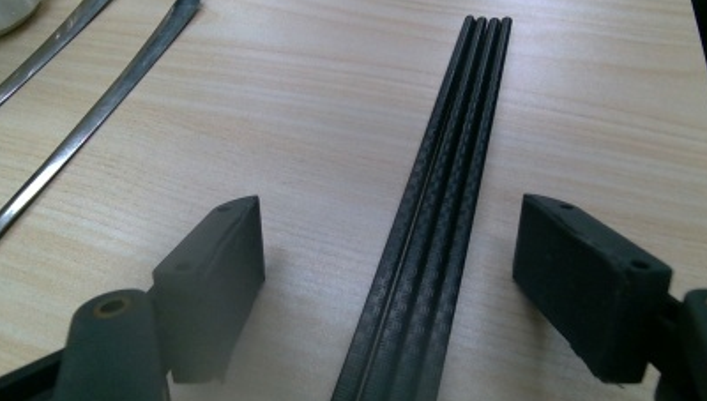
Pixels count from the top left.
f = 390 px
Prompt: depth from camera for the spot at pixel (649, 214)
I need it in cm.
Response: 11.3 cm

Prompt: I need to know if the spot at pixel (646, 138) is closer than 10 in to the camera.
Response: yes

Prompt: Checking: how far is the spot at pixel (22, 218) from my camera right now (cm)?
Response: 11.6 cm

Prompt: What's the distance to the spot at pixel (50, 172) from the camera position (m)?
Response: 0.124 m

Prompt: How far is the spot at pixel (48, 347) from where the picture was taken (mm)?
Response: 98 mm

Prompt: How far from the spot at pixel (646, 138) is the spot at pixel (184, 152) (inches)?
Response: 6.1 in

